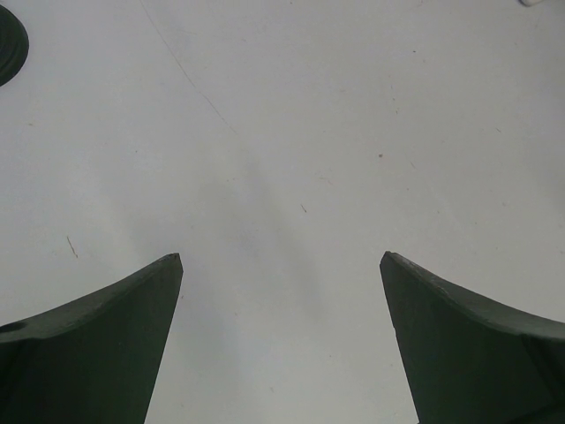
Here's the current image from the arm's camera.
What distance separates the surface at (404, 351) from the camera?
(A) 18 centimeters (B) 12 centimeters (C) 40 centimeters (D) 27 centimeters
(B)
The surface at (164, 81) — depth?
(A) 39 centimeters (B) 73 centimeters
(A)
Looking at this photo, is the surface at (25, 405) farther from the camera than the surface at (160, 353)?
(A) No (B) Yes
(A)
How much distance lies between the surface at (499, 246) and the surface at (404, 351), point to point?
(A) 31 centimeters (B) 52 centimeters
(A)
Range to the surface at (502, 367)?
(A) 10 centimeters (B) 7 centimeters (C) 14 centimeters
(B)
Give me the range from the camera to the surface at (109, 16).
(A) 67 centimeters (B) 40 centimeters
(B)
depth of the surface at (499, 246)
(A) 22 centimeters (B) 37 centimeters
(B)
